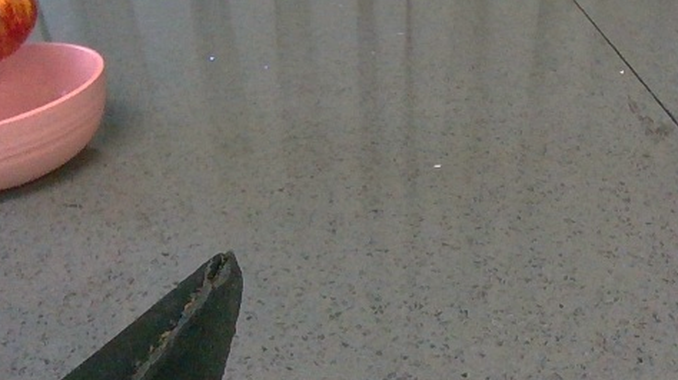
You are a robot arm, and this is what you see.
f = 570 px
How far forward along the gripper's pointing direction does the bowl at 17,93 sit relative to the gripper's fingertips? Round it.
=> Approx. 27cm
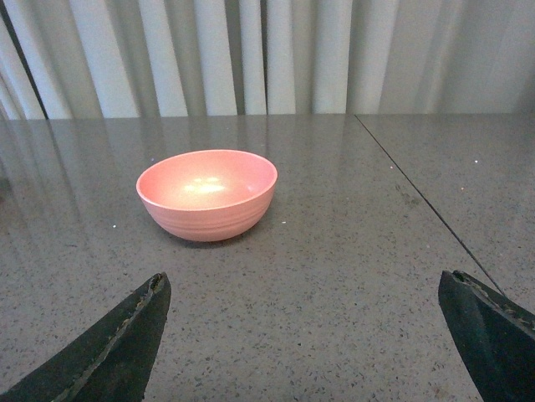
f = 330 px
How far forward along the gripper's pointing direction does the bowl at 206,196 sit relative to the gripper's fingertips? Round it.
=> Approx. 26cm
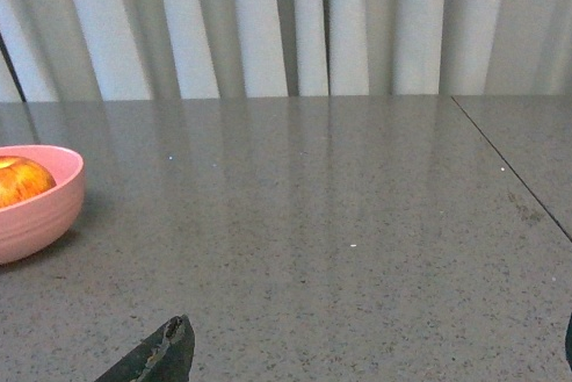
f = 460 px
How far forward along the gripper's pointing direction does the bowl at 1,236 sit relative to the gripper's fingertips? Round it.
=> Approx. 17cm
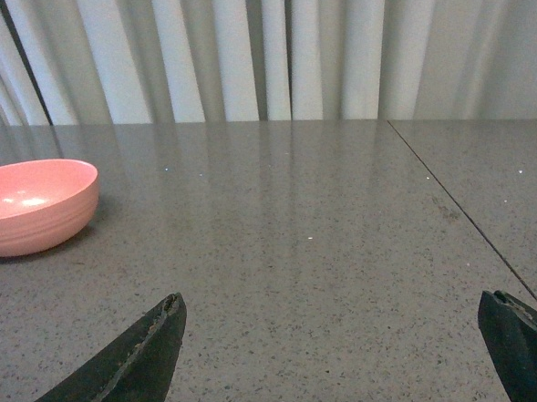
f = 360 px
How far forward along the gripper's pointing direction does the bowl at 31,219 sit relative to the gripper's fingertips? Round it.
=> Approx. 17cm
